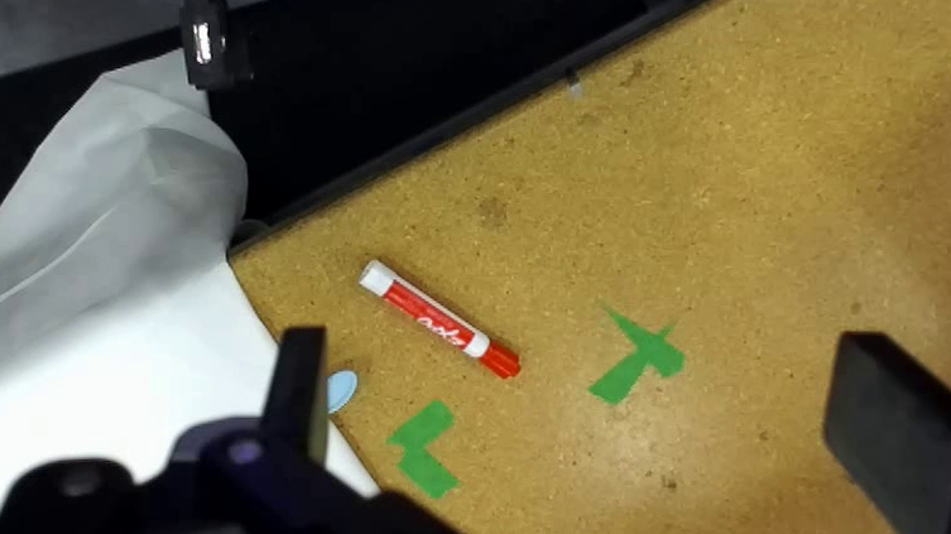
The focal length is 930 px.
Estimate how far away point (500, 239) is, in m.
0.582
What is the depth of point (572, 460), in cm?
63.0
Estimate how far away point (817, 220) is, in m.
0.591
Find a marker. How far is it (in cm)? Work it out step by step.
Pixel: (438, 320)
Opposite edges: (364, 270), (518, 371)
Size in the image = sqrt((518 - 364)^2 + (371 - 270)^2) = 184 px
Real size ≈ 11.8 cm
Depth = focal length * real size / size in the image = 930 * 11.8 / 184 = 59.6 cm
